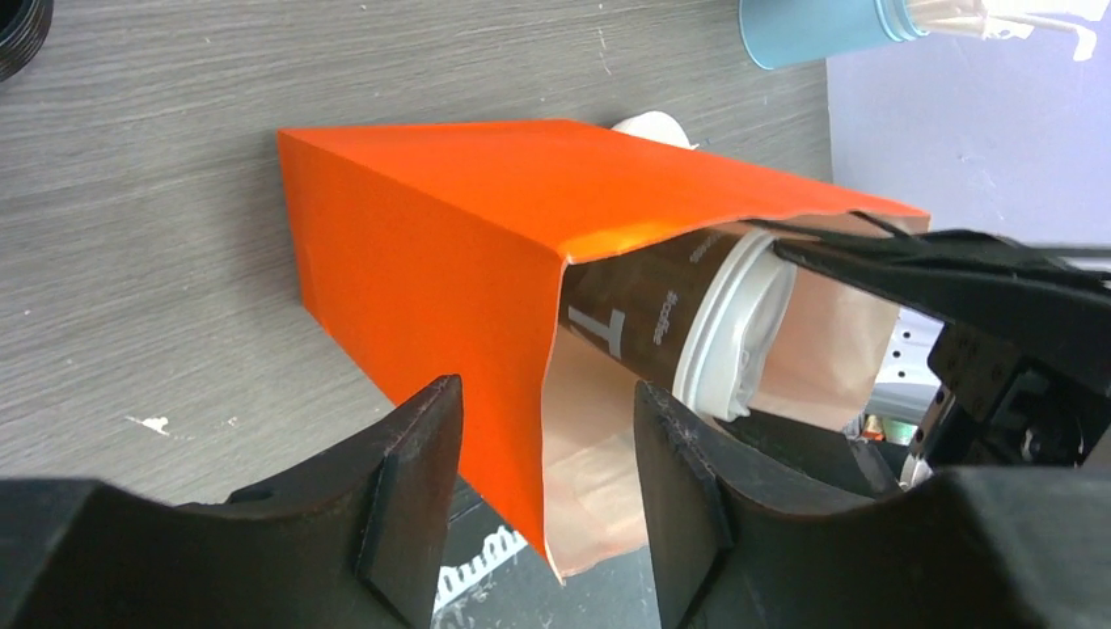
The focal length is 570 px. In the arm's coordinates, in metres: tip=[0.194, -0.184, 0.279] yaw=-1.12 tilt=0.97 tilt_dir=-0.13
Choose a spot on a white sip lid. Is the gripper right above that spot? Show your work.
White sip lid: at (746, 300)
Where the gripper would land: (498, 372)
Error right in the picture ≈ 0.104 m
Error up in the picture ≈ 0.017 m
Picture right, in the arm's axes = (cos(yaw), sin(yaw)) = (cos(-1.12), sin(-1.12)) = (0.436, -0.900)
Picture up, in the arm's axes = (-sin(yaw), cos(yaw)) = (0.900, 0.436)
Move = error right × picture right + error up × picture up = 0.104 × (0.436, -0.900) + 0.017 × (0.900, 0.436) = (0.061, -0.086) m
Target = tip + move = (0.194, -0.184) + (0.061, -0.086) = (0.255, -0.270) m
Distance to move = √(0.061² + (-0.086)²) = 0.105 m
Lined up (within 0.02 m)? 0.105 ≥ 0.02, so no
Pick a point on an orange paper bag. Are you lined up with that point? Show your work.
Orange paper bag: at (446, 212)
Where the gripper would land: (498, 372)
Error right in the picture ≈ -0.002 m
Error up in the picture ≈ 0.048 m
Picture right, in the arm's axes = (cos(yaw), sin(yaw)) = (cos(-1.12), sin(-1.12)) = (0.436, -0.900)
Picture up, in the arm's axes = (-sin(yaw), cos(yaw)) = (0.900, 0.436)
Move = error right × picture right + error up × picture up = -0.002 × (0.436, -0.900) + 0.048 × (0.900, 0.436) = (0.042, 0.023) m
Target = tip + move = (0.194, -0.184) + (0.042, 0.023) = (0.236, -0.161) m
Distance to move = √(0.042² + 0.023²) = 0.048 m
Lined up (within 0.02 m)? 0.048 ≥ 0.02, so no
